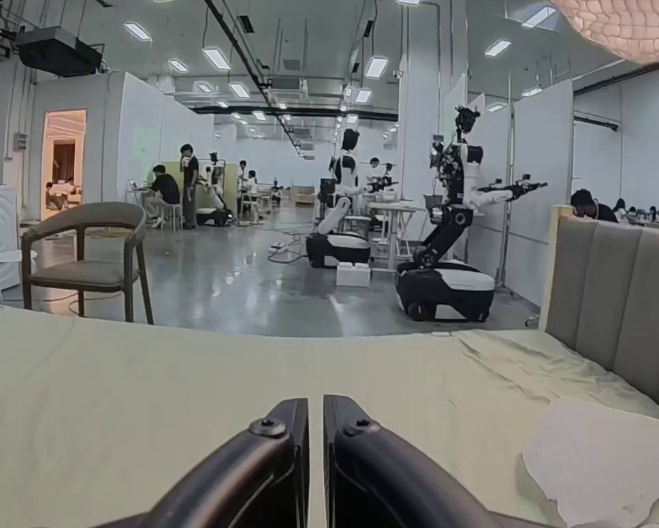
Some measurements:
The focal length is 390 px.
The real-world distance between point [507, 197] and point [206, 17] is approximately 6.77 meters.
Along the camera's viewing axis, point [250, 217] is 7.36 meters out.
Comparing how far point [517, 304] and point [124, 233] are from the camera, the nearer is point [517, 304].
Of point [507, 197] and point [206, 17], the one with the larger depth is point [206, 17].
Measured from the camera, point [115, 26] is 6.07 meters away.
